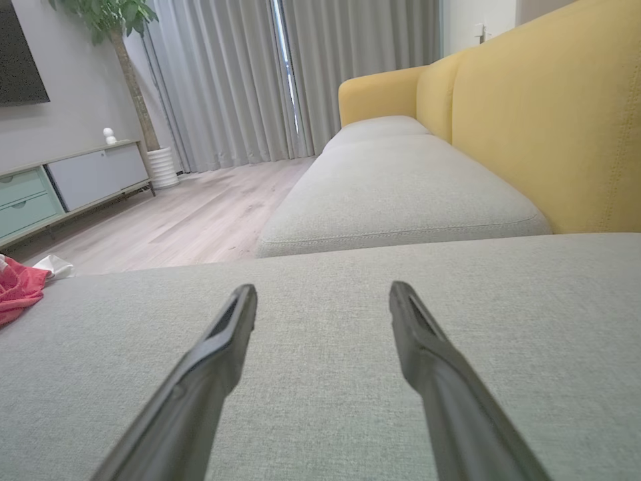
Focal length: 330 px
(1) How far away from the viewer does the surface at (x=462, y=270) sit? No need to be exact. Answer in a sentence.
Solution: The estimated depth of the surface at (x=462, y=270) from the camera is 34 centimeters.
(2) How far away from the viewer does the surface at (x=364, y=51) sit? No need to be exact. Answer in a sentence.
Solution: The estimated depth of the surface at (x=364, y=51) from the camera is 329 centimeters.
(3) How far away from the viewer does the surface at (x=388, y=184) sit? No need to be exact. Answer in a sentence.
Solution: The estimated depth of the surface at (x=388, y=184) from the camera is 74 centimeters.
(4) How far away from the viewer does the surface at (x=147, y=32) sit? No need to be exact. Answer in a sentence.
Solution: The estimated depth of the surface at (x=147, y=32) from the camera is 348 centimeters.
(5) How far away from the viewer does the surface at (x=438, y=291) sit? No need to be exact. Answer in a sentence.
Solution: The estimated depth of the surface at (x=438, y=291) from the camera is 31 centimeters.
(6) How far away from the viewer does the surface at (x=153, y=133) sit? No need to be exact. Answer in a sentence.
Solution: The estimated depth of the surface at (x=153, y=133) from the camera is 321 centimeters.
